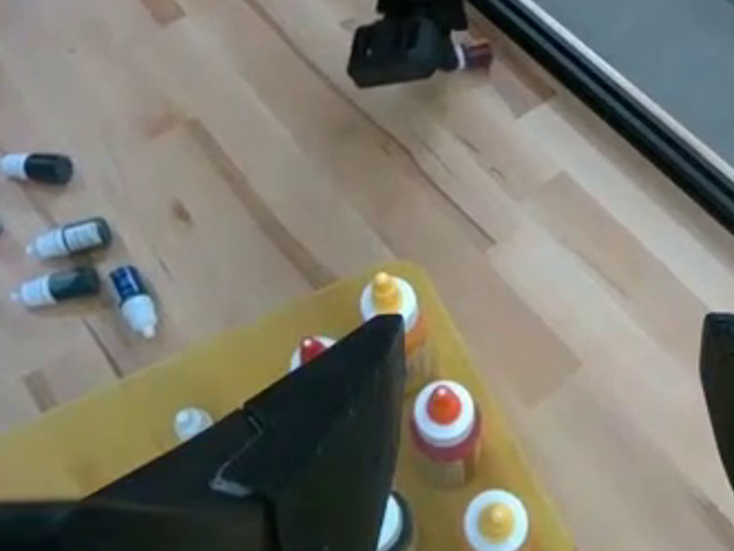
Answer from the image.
Prompt: Could you estimate how far point (547,284) is from the camera? (in m)
Response: 0.452

Prompt: Which of these two is further from the camera: point (516,65), point (193,430)?
Response: point (516,65)

Prompt: Judging from the image, how far is point (644,43) from point (193,430)? (in m)
Response: 1.563

Prompt: Tell me the distance from the viewpoint to point (485,158). (in m)
Response: 0.500

Prompt: Which of these is closer to the viewer: point (644,43) or point (631,120)?
Response: point (631,120)

Prompt: Find the depth of point (567,54). (in m)
Response: 0.518

Prompt: How far would I have to move to get from point (567,54) to point (485,158) in a straight line? (in m)
Response: 0.109

